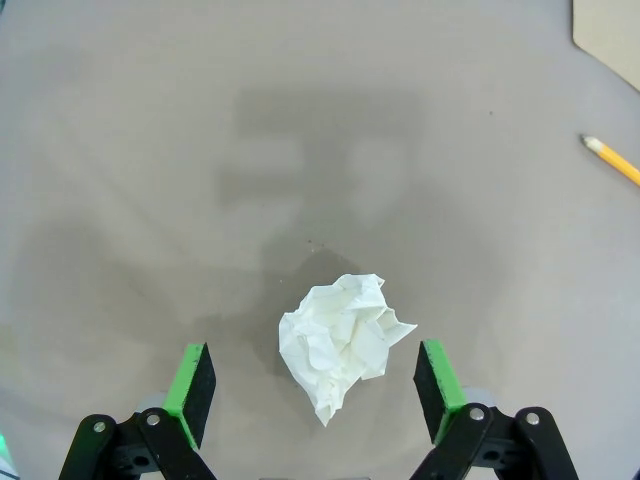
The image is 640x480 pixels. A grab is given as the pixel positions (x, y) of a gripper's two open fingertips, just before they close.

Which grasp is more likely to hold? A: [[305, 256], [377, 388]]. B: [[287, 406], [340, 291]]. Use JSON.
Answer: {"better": "A", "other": "finger_hits_object"}

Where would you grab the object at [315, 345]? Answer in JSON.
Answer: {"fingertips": [[262, 351], [433, 309]]}

